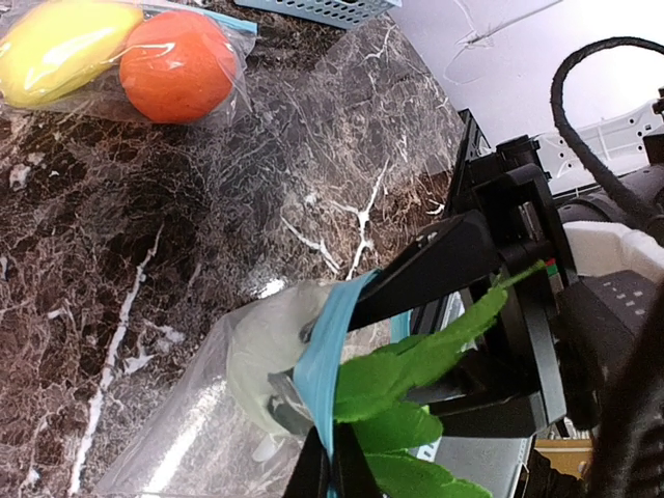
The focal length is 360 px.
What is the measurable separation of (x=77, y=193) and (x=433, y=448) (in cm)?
41.3

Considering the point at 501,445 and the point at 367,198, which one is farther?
the point at 501,445

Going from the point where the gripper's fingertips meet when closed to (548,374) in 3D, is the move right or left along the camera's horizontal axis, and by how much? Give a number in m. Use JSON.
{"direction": "right", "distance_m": 0.075}

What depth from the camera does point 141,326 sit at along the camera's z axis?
18.8cm

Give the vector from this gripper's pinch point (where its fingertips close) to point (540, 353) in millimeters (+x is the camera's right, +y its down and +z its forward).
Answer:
(70, -20, 9)

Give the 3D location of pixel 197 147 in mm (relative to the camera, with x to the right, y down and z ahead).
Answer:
(-90, -73, 237)

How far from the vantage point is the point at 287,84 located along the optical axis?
0.314 meters

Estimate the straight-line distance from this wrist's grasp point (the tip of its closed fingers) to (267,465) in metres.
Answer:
0.166

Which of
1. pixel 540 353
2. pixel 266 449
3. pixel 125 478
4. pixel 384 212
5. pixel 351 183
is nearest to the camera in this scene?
pixel 540 353

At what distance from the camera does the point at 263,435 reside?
0.734 feet

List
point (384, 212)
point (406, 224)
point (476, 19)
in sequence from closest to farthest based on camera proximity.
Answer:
point (384, 212)
point (406, 224)
point (476, 19)

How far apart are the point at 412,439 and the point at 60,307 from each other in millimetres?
183

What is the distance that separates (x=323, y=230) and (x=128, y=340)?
18.2 cm

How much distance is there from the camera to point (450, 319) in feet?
1.387

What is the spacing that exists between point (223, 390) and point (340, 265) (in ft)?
0.487

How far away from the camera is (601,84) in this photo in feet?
1.660

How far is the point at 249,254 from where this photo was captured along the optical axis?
9.85 inches

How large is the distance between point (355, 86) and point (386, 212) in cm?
15.7

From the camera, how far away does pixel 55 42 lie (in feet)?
0.415

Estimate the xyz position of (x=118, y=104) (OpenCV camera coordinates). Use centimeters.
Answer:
(-13.8, -9.8, 19.9)

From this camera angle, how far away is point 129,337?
181mm

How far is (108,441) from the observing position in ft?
0.512

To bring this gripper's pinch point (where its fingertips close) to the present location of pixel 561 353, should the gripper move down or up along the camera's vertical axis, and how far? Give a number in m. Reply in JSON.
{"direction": "up", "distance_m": 0.018}

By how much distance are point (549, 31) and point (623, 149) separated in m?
0.326

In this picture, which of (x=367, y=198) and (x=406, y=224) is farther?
(x=406, y=224)

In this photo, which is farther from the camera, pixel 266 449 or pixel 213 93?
pixel 266 449

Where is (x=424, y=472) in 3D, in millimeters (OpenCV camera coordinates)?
(27, 59, 79)
